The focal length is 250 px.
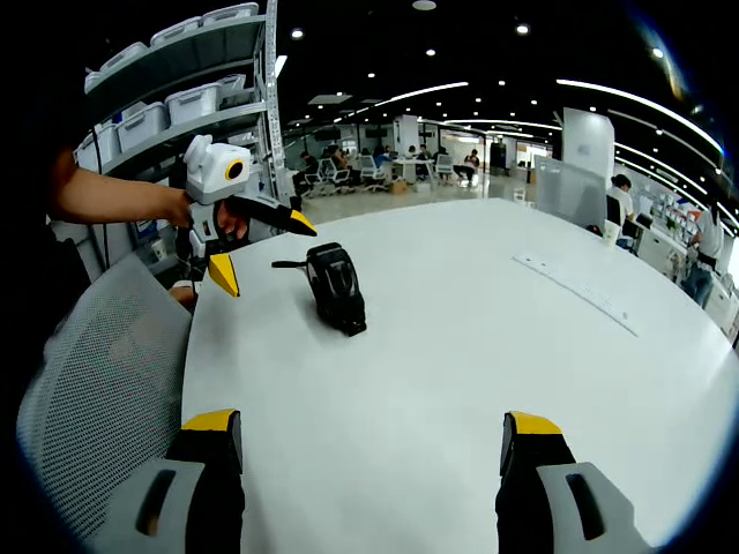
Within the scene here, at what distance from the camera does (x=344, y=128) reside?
192.43 inches

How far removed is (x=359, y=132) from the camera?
4962mm

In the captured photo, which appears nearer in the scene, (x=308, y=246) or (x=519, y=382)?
(x=519, y=382)

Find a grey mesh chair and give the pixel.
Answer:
(98, 382)

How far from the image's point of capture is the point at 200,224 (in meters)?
0.21

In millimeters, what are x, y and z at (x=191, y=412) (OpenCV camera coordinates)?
(-187, 123, 178)

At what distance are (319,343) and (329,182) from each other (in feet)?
16.98

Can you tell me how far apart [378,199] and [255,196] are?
412.7 cm

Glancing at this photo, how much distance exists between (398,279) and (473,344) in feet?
0.53

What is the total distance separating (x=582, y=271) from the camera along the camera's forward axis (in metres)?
0.37

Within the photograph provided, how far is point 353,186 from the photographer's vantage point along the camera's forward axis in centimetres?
479.6

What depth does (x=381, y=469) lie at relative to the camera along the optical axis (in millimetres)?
147

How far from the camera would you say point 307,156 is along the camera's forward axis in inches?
186.43

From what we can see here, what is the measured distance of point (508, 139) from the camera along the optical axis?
439.0cm

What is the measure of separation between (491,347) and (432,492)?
0.540ft

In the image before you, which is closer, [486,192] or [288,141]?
[486,192]

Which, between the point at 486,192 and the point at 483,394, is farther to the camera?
the point at 486,192

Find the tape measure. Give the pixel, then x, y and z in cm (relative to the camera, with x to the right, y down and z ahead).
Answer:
(336, 287), at (-3.9, -0.6, 26.1)

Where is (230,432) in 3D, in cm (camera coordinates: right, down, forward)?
(-6.1, 6.0, 8.0)
